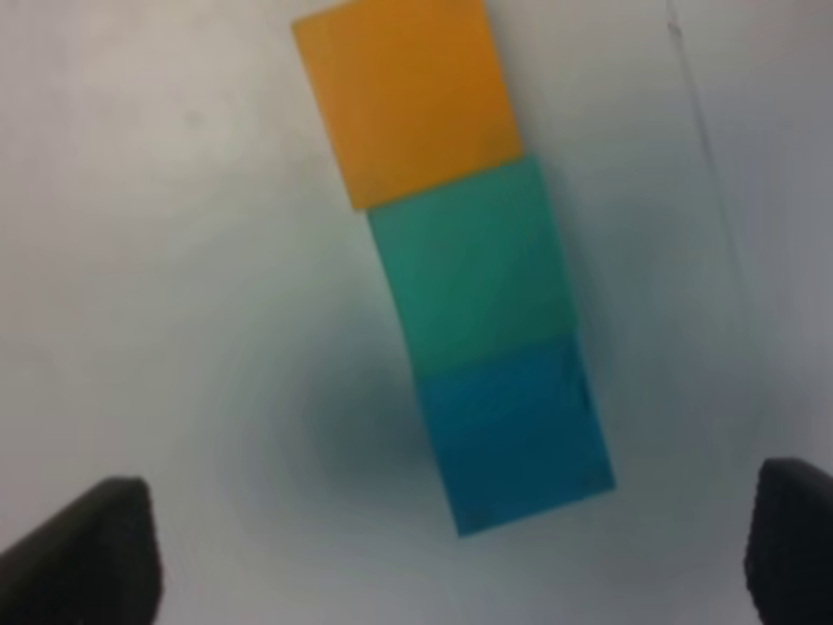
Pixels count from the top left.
Prompt: Report fingertip-to-blue block at pixel (x=542, y=436) range. In cm, please. Answer in a sentence.
Response: Distance is 9.6 centimetres.

